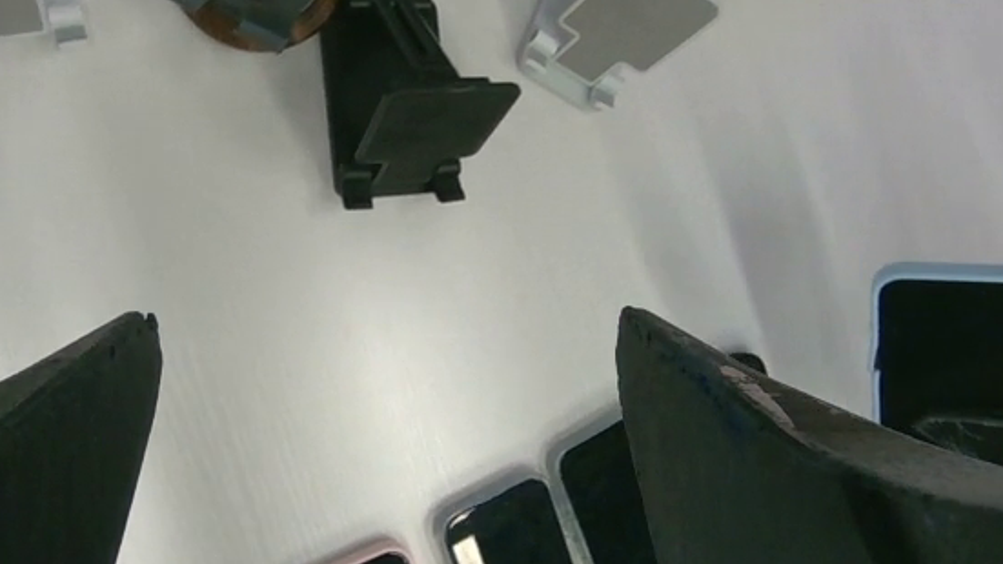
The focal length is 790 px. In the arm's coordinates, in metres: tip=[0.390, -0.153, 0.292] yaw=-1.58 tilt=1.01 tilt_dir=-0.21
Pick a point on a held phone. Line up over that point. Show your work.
Held phone: at (967, 341)
Going straight down, the gripper lands at: (223, 308)
Gap right in the image ≈ 0.330 m
Gap up in the image ≈ -0.017 m
Image right, in the arm's axes = (cos(yaw), sin(yaw)) = (cos(-1.58), sin(-1.58)) = (-0.009, -1.000)
Image up, in the arm's axes = (-sin(yaw), cos(yaw)) = (1.000, -0.009)
Move = gap right × image right + gap up × image up = 0.330 × (-0.009, -1.000) + (-0.017) × (1.000, -0.009) = (-0.020, -0.330) m
New position = tip + move = (0.390, -0.153) + (-0.020, -0.330) = (0.370, -0.483) m
Distance to move = √((-0.020)² + (-0.330)²) = 0.331 m
Lined up to begin with (within 0.02 m)? 0.331 ≥ 0.02, so no
